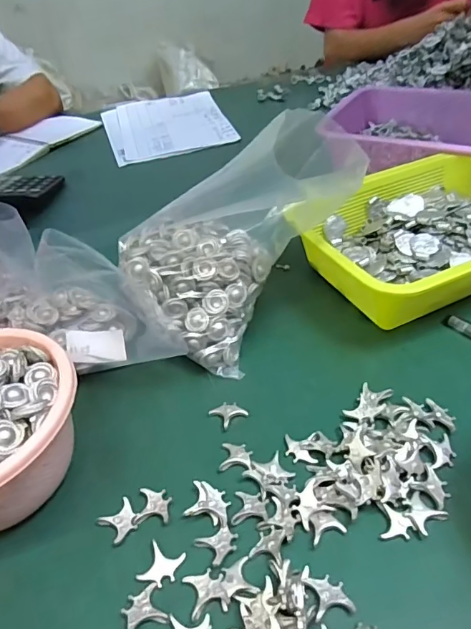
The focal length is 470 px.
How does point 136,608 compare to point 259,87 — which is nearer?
point 136,608

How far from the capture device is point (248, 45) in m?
1.87

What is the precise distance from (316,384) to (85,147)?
26.36 inches

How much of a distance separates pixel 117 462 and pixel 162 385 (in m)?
0.08

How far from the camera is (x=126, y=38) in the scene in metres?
1.75

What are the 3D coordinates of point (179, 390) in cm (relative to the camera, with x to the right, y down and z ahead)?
(-5.1, 6.8, 41.9)

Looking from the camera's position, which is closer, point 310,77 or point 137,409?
point 137,409

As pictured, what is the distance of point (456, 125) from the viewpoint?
71.9 cm

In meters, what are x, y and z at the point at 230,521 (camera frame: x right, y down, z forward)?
(-0.004, 0.141, 0.316)

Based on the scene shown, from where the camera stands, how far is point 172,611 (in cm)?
27.8

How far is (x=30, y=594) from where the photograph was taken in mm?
300

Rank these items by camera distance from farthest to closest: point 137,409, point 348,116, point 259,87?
point 259,87 > point 348,116 > point 137,409

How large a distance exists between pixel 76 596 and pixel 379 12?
1.28 metres

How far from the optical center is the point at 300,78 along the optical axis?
103.9cm

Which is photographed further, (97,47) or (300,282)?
(97,47)

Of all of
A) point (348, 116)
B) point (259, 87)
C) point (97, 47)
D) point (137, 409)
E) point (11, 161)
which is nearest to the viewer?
point (137, 409)

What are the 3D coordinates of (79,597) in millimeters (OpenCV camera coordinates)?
(-98, 178, 292)

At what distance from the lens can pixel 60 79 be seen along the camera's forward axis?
149.2 cm

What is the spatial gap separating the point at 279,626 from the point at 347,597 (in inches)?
1.79

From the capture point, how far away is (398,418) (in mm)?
363

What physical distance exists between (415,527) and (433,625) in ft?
0.18

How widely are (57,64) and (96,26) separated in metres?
0.20

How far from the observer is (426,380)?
1.281 ft
